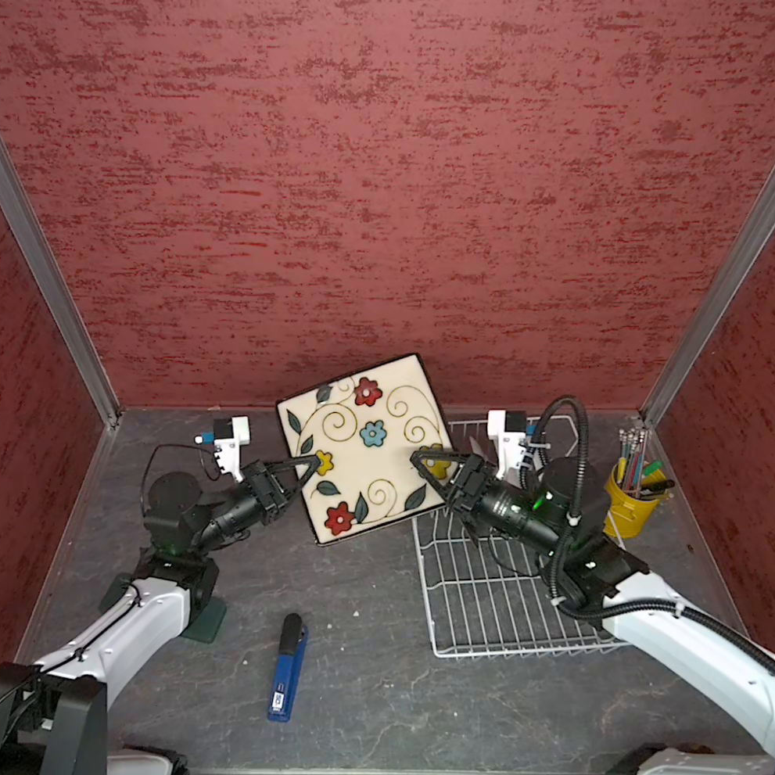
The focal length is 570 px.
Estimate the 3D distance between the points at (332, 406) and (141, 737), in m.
0.547
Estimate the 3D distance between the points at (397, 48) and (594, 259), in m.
0.482
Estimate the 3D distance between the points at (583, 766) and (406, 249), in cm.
84.9
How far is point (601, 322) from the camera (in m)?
1.116
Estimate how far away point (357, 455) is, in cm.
75.9
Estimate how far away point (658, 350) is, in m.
1.167
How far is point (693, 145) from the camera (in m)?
0.861
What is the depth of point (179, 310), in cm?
108.7
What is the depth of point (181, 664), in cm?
88.2
